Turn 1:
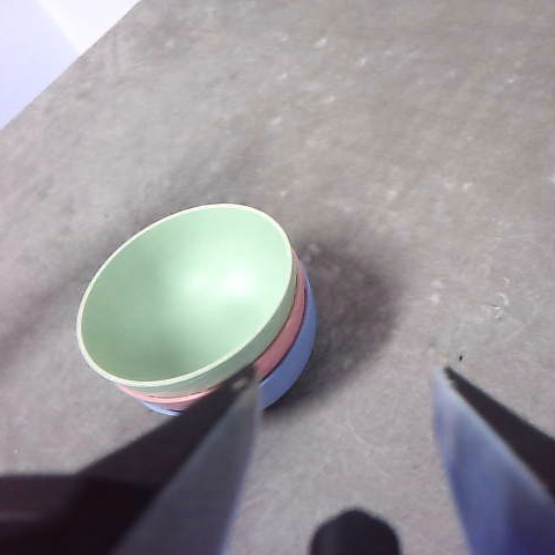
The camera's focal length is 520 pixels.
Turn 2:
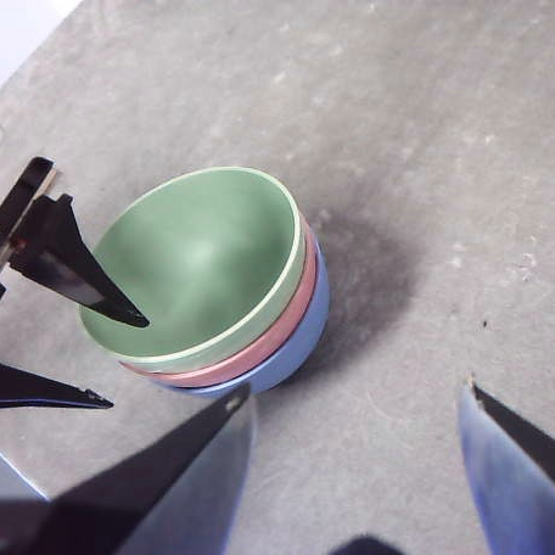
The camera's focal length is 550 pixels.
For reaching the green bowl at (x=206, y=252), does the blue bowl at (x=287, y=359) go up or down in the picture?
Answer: up
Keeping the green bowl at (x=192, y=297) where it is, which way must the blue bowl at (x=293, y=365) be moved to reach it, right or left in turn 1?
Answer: left
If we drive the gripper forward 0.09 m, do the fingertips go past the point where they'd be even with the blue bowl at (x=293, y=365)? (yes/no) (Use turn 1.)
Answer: no
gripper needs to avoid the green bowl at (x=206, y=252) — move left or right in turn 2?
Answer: right
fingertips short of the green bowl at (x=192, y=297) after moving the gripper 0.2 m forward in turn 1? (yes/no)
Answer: yes
